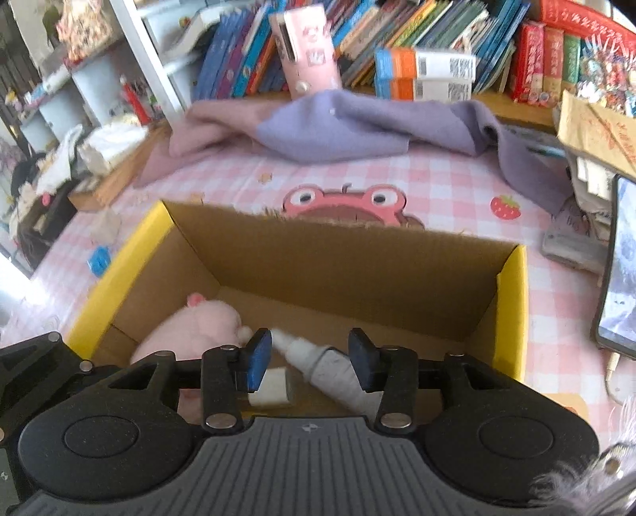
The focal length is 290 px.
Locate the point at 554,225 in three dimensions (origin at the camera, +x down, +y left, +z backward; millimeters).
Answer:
(-43, -274, -244)

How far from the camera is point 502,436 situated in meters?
0.045

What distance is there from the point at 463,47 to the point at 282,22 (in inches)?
10.77

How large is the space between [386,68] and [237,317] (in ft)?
1.248

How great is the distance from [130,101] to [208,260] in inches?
22.78

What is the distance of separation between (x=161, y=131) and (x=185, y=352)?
57.7 cm

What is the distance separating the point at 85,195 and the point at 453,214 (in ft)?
2.086

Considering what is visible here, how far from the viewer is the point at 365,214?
1.037ft

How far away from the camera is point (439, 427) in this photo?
51 mm

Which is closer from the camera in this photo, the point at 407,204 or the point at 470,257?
the point at 470,257

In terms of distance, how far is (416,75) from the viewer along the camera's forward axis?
339 mm

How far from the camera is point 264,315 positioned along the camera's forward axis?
0.877ft

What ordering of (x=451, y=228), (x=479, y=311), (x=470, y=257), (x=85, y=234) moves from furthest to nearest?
1. (x=85, y=234)
2. (x=451, y=228)
3. (x=479, y=311)
4. (x=470, y=257)

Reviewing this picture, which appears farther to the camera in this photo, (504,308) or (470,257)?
(470,257)

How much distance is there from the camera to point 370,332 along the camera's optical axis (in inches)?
9.18

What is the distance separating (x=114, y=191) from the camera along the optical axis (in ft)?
1.613

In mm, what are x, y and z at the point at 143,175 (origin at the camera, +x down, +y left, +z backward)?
(-163, 300, -469)

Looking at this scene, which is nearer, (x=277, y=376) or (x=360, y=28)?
(x=277, y=376)

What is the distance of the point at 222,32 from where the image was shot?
42.3 centimetres

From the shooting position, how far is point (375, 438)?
0.167 ft

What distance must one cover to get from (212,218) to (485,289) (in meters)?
0.180

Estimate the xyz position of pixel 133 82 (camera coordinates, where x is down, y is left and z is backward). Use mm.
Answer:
(-620, 591, -743)

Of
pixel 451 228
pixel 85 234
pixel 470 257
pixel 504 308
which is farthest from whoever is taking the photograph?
pixel 85 234
